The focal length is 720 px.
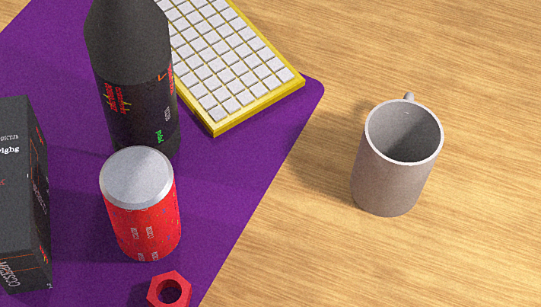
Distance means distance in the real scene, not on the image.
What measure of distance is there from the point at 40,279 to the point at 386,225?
35.3cm

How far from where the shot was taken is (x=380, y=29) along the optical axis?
910mm

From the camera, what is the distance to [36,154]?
0.725 metres

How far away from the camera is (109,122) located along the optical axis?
0.734 metres

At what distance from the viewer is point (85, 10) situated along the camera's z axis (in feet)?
2.968

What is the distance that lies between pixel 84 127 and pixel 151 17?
9.15 inches

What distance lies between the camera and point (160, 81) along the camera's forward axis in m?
0.679

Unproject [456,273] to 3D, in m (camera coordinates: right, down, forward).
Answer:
(0.190, 0.122, 0.742)

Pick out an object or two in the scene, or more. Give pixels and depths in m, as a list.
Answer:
- keyboard (213, 47): 0.860 m
- box (15, 196): 0.661 m
- mug (399, 142): 0.777 m
- nut (163, 283): 0.709 m

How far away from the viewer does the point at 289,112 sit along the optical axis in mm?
837

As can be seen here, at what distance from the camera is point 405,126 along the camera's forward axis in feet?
2.462

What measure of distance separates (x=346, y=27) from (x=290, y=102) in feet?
0.457

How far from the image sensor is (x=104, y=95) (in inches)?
27.25

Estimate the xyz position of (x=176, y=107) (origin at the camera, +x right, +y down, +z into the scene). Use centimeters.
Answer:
(-9.8, -4.7, 74.9)

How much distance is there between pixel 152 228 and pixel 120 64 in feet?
0.504
